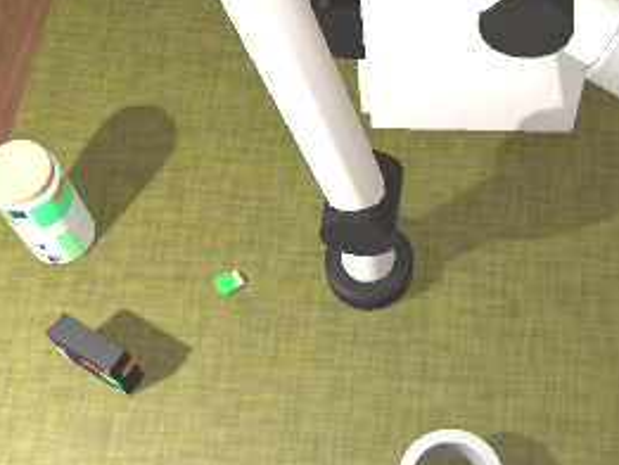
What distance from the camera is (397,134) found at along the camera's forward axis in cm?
120.9

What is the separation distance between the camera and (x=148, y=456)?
1064 millimetres

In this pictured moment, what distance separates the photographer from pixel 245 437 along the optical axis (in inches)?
41.83

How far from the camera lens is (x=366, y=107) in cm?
120.3

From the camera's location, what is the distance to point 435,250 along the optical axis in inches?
44.74

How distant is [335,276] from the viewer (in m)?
1.096

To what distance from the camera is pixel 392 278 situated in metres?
1.088

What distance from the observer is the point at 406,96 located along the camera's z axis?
115.2 centimetres
